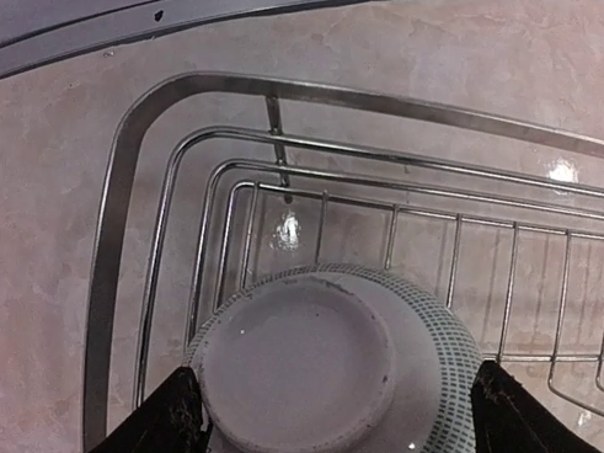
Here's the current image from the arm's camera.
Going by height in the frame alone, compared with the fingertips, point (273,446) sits lower.
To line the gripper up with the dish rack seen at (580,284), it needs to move 13.8 cm to the right.
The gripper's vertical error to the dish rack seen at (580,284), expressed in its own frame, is 6.2 cm down.
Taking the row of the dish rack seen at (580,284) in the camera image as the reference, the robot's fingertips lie below it.
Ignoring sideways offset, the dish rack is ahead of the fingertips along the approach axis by 9.8 cm.
